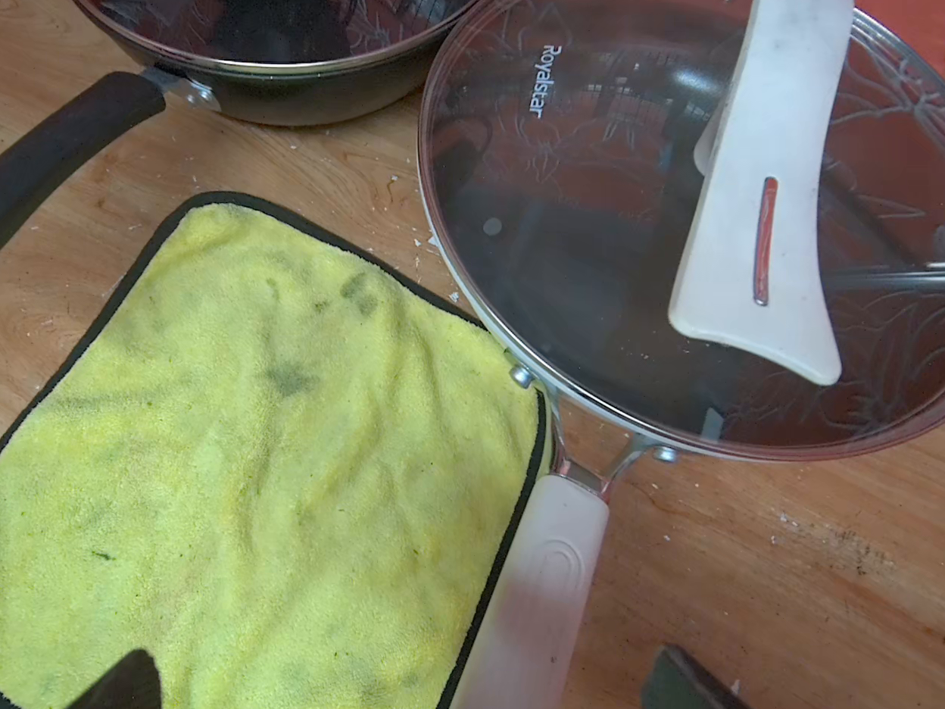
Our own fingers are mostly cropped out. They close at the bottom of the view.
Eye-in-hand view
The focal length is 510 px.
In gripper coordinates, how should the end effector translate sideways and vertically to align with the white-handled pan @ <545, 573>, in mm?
right by 49 millimeters / down by 50 millimeters
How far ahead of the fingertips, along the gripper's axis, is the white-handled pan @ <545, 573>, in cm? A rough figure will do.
7 centimeters
